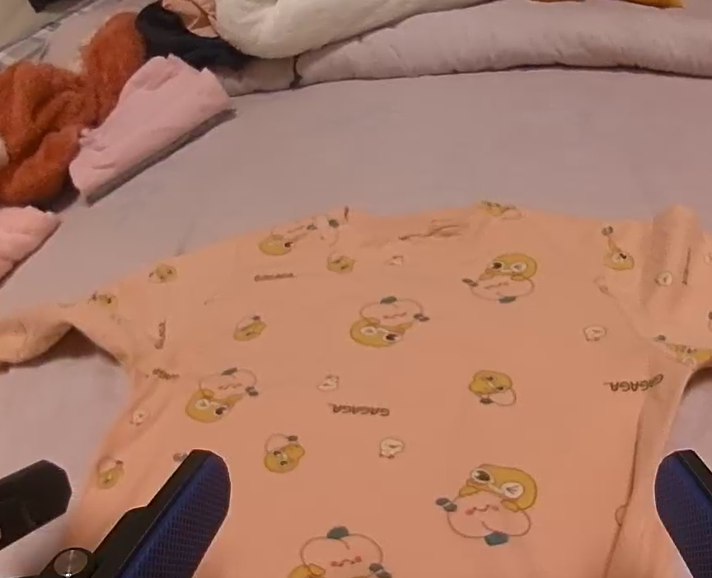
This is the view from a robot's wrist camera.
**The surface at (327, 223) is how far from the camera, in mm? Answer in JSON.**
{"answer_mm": 415}

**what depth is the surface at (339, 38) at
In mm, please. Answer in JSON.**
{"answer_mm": 689}

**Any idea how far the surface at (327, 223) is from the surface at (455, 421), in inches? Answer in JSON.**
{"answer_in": 8.5}

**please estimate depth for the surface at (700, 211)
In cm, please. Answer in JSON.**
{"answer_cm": 33.3}

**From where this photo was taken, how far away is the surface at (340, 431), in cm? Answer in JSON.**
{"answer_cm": 26.8}

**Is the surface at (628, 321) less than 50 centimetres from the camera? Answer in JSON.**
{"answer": true}

